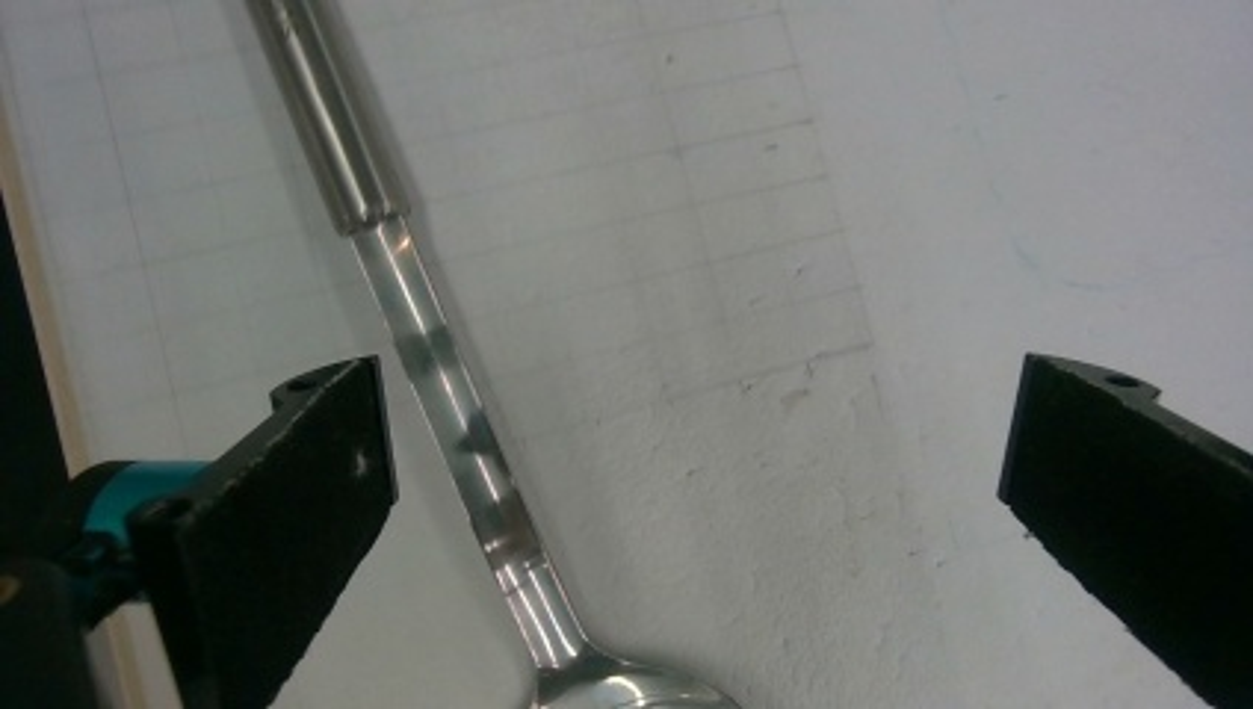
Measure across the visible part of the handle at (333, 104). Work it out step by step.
Real size ≈ 2.0 cm
Opposite edges: (294, 120), (357, 95)
Size in the image = √((357 - 294)² + (120 - 95)²) = 68 px
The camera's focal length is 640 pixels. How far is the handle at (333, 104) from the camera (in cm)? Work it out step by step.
Distance from the camera = focal length × real size / size in the image = 640 × 2.0 / 68 = 18.8 cm
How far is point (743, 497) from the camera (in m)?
0.210
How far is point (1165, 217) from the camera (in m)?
0.233
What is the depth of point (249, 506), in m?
0.067
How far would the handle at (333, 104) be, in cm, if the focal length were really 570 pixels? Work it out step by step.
Distance from the camera = focal length × real size / size in the image = 570 × 2.0 / 68 = 16.8 cm
